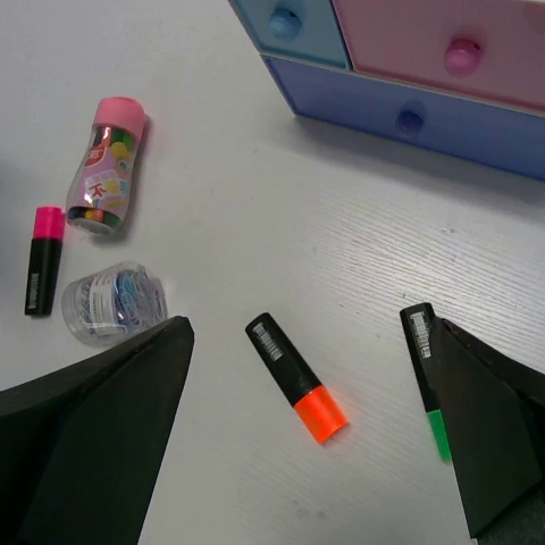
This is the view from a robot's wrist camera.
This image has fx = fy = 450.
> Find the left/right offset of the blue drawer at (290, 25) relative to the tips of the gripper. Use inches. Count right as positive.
-0.8
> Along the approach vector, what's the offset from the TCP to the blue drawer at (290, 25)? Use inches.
8.3
